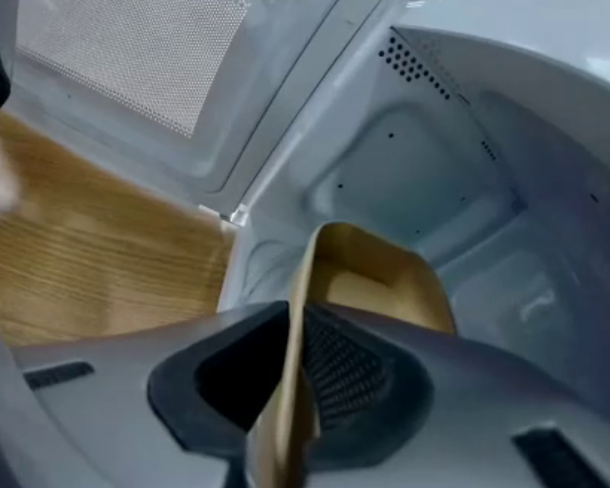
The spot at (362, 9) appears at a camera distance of 3.0 inches.
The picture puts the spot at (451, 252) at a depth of 10.4 inches.
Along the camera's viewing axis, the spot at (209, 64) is 4.2 inches out.
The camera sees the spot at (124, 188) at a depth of 6.8 inches.
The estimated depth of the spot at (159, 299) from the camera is 6.2 inches.
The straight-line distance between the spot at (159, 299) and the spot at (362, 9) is 9.3 inches.
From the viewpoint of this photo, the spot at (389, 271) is 6.4 inches away.
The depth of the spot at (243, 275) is 6.3 inches.
